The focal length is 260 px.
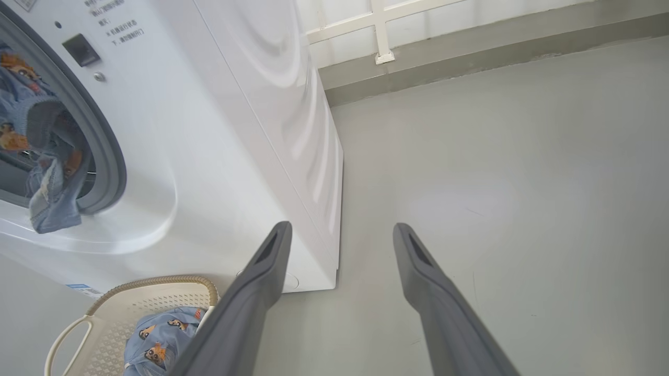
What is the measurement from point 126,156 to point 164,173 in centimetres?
4.3

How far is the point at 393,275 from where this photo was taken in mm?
453

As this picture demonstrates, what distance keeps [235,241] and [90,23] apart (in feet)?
0.86

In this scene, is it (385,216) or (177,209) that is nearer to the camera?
(177,209)

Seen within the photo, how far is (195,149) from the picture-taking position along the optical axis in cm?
24.1

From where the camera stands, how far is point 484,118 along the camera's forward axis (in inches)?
26.90

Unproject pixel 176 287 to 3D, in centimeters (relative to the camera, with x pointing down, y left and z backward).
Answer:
(17.1, 27.3, -44.2)

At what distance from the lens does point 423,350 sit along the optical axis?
0.36 metres

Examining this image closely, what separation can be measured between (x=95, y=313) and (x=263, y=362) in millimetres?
310

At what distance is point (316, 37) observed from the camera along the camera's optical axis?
899 mm

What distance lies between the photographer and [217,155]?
245 millimetres

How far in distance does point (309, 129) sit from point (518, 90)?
0.66m

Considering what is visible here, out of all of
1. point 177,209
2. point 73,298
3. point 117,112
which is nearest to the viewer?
point 117,112

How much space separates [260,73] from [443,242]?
404 millimetres

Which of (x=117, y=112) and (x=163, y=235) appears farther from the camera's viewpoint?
(x=163, y=235)

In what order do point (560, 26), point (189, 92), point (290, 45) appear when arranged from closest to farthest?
point (189, 92)
point (290, 45)
point (560, 26)

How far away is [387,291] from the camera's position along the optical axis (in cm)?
43.6

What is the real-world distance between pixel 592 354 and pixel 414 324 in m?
0.22

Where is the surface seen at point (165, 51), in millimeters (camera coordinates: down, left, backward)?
(-99, 121, -181)

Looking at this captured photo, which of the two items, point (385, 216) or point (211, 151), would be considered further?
point (385, 216)

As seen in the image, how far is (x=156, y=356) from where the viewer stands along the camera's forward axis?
0.40 meters

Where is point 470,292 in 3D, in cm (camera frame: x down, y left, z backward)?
(16.0, -21.1, -39.7)

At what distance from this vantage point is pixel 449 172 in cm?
58.4
